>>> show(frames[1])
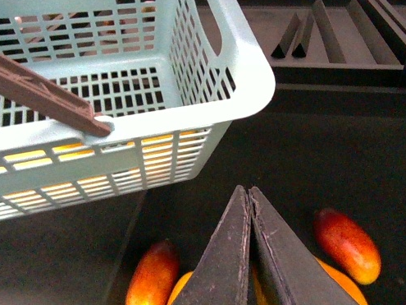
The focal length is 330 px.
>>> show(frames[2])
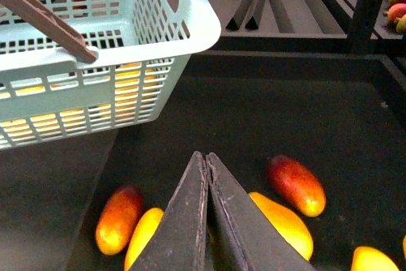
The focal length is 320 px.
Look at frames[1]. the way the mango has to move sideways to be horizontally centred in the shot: left.
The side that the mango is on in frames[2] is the left.
